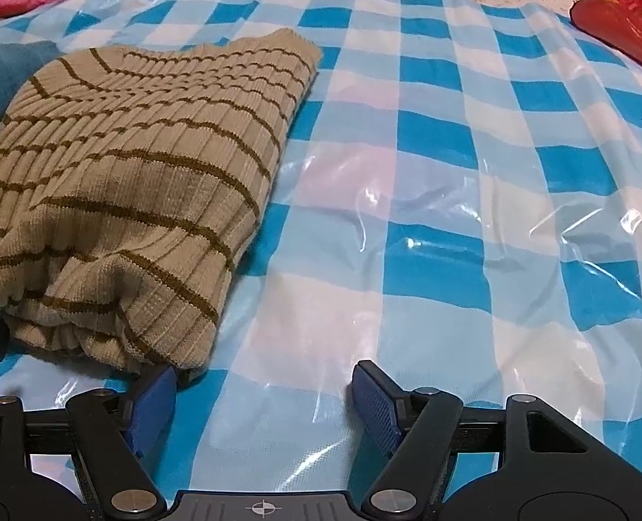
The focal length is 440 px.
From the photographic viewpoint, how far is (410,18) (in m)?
0.458

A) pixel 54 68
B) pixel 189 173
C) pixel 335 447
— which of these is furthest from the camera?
pixel 54 68

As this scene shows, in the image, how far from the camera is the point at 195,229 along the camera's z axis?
6.88 inches

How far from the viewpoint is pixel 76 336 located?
171mm

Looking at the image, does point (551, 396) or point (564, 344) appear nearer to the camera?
point (551, 396)

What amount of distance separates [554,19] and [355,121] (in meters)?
0.386

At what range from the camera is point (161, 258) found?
162 millimetres

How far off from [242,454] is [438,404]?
8.7 cm

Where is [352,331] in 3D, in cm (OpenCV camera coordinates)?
(1.4, 3.1, 18.9)

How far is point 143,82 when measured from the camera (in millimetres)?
273

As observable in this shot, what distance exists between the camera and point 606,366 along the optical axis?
177 millimetres

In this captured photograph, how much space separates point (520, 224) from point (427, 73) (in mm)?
188

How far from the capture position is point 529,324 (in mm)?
204

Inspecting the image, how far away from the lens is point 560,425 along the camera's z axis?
0.077 m

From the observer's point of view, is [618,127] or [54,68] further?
[618,127]

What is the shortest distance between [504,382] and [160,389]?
0.452 feet

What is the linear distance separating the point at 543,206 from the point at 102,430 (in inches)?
10.92

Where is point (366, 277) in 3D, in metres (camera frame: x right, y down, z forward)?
(0.022, 0.008, 0.214)

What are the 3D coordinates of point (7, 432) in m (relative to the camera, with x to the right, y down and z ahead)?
(-0.057, 0.032, 0.062)

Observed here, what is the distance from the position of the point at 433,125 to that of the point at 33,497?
0.319 m

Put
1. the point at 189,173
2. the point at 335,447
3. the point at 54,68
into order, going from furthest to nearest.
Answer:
the point at 54,68
the point at 189,173
the point at 335,447

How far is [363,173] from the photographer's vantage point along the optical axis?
10.44 inches

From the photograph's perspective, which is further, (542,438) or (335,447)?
(335,447)
